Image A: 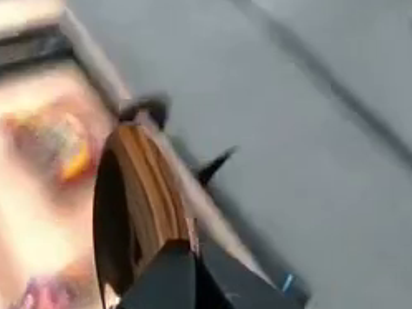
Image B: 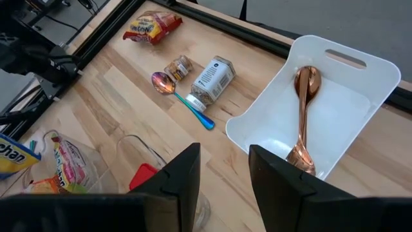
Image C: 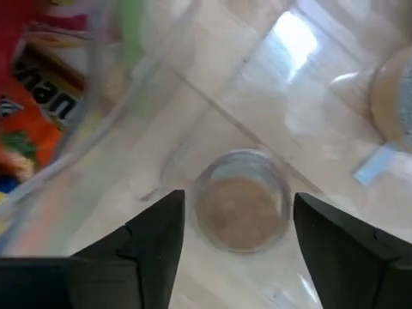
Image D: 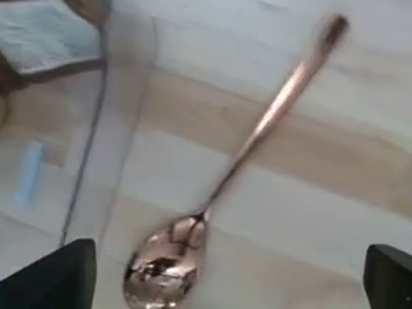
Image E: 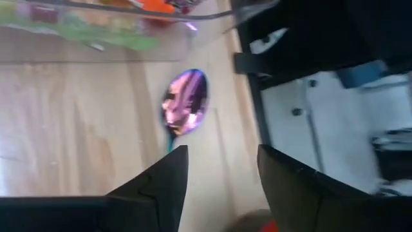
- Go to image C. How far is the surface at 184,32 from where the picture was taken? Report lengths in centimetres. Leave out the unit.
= 16
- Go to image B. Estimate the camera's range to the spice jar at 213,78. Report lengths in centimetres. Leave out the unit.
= 39
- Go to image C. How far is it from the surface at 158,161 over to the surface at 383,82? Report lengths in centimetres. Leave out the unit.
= 12
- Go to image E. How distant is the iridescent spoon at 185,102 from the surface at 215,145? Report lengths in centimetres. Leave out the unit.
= 6
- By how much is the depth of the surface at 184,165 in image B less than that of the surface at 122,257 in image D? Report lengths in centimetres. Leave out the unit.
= 21
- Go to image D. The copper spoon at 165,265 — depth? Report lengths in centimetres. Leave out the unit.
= 28
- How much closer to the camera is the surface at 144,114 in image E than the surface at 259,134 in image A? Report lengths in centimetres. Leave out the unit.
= 185
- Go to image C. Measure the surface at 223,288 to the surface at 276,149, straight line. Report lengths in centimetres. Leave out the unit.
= 9
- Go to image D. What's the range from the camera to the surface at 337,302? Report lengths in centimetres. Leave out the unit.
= 27
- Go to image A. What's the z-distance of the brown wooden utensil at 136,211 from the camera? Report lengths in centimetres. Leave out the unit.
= 12
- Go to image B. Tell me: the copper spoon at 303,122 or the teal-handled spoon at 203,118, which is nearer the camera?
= copper spoon
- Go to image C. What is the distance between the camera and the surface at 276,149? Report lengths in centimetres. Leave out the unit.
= 16
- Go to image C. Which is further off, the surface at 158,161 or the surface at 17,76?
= surface at 158,161
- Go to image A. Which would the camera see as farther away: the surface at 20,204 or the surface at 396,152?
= surface at 396,152
